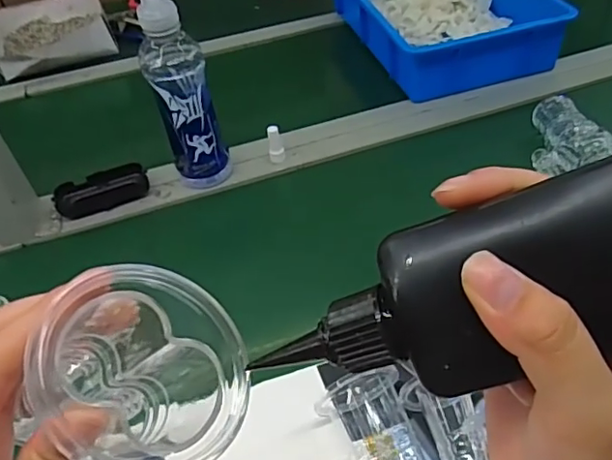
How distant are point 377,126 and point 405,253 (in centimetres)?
64.8

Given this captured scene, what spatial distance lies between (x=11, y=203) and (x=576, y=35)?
4.577 ft

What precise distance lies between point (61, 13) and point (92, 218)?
23.37 inches

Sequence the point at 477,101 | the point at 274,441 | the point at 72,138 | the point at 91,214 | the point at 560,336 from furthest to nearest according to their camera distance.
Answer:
the point at 72,138, the point at 477,101, the point at 91,214, the point at 274,441, the point at 560,336

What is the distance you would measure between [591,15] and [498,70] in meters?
0.795

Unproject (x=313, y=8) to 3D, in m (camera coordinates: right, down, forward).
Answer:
(0.020, -0.438, 1.127)

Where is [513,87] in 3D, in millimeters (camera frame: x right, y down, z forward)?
(323, -220, 850)

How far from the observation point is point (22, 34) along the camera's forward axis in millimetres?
1079

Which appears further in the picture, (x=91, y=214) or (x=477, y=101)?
(x=477, y=101)

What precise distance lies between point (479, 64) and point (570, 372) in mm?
740

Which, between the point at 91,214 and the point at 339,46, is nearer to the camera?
the point at 91,214

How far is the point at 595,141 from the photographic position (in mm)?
630

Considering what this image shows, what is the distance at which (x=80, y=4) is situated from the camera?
1.142 m

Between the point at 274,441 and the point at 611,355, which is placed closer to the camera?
the point at 611,355

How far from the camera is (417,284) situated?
0.170 metres

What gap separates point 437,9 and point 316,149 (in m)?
0.397

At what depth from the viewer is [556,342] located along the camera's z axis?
0.145 meters

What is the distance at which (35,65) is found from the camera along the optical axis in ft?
3.299

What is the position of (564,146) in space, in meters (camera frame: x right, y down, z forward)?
(0.313, -0.101, 0.658)

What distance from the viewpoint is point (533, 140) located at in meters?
0.755

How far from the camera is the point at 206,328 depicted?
20.8 cm

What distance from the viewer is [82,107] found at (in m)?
1.064

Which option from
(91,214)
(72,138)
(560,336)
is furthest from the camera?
(72,138)
